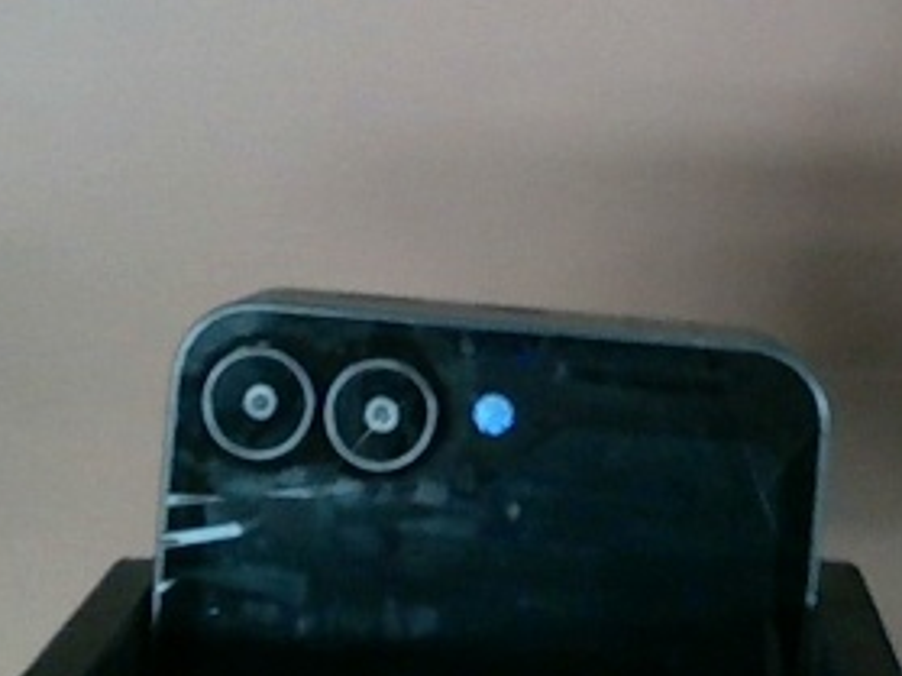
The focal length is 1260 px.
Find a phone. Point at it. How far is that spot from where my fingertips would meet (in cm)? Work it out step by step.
Where the fingertips would meet: pixel (494, 612), depth ≈ 16.4 cm
Phone: pixel (486, 580), depth ≈ 13.4 cm
Ahead = object depth − fingertip depth = 13.4 − 16.4 = -3.0 cm
Right of the fingertips ≈ 0.1 cm
Down from the fingertips ≈ -1.4 cm
Total distance = √(ahead² + right² + down²) = √((-3.0)² + 0.1² + (-1.4)²) = 3.3 cm
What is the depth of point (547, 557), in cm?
13.4
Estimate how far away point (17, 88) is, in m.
0.363
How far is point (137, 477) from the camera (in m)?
0.384
